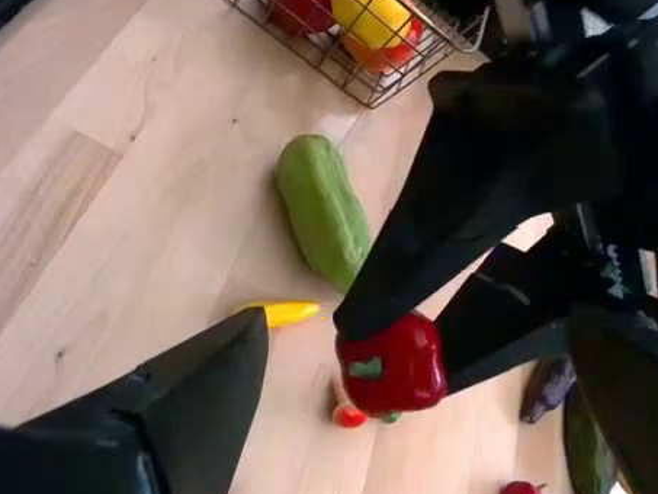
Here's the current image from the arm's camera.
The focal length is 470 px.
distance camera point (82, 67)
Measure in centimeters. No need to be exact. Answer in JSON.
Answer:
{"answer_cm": 33}
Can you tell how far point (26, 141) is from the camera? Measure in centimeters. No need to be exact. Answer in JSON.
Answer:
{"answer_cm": 30}
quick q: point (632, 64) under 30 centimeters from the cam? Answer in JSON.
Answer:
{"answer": true}
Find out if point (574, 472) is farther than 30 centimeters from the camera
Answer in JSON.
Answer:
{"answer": true}
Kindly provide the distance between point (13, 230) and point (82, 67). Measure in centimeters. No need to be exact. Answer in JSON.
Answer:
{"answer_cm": 12}
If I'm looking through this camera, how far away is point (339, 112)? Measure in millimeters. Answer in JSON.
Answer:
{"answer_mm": 434}
